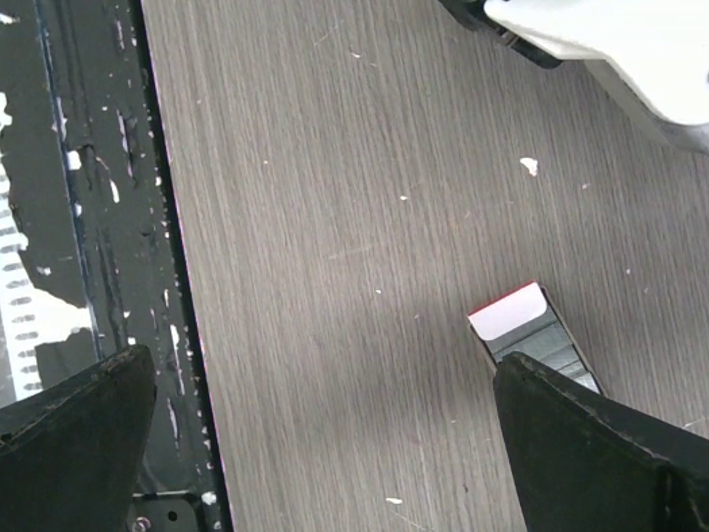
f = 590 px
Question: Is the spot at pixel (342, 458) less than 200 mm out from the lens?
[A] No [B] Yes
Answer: A

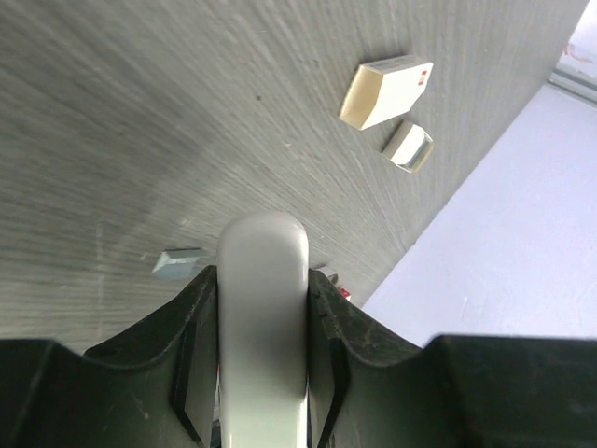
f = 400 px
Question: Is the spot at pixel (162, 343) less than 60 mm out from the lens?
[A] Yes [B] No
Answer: B

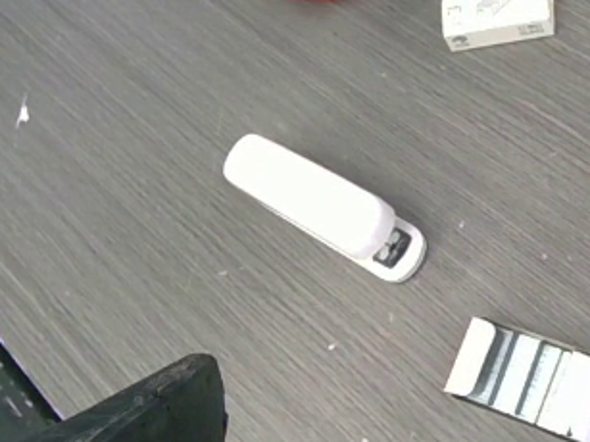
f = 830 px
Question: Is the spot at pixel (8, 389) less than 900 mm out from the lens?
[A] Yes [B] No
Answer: A

